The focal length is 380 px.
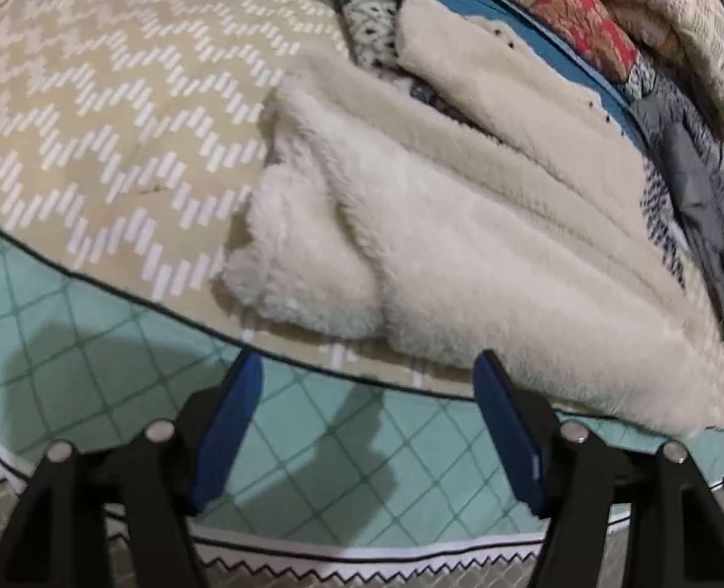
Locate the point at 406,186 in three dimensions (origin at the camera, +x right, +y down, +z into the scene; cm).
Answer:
(1.9, -4.5, 15.3)

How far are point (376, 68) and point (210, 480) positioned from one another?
23.6 cm

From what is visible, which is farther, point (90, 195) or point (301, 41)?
point (301, 41)

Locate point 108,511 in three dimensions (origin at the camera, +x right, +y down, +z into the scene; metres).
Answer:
(-0.093, 0.082, 0.098)

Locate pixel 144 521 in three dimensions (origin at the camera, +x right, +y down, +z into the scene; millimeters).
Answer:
(-39, 42, 51)

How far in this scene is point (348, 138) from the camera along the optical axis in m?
0.157

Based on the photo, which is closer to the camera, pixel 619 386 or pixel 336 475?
pixel 336 475

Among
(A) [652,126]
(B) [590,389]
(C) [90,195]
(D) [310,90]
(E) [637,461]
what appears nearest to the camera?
(E) [637,461]

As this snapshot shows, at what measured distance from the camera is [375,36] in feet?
0.737

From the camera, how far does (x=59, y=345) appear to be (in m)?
0.110

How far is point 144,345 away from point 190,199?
0.068 meters

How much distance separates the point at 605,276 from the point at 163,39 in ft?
1.070

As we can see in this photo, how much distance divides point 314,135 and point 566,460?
0.151m

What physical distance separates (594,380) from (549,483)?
172 millimetres

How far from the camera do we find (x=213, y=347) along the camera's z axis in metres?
0.142

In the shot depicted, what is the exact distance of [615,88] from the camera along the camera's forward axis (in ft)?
1.691

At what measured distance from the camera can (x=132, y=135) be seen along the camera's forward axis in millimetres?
146

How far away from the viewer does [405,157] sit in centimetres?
16.7

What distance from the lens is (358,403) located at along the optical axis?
161 millimetres

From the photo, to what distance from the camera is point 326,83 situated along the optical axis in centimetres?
17.5

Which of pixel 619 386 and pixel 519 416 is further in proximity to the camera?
pixel 619 386

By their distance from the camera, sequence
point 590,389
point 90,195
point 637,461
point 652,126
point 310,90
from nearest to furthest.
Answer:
point 637,461 < point 90,195 < point 310,90 < point 590,389 < point 652,126

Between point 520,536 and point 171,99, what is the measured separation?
0.308m
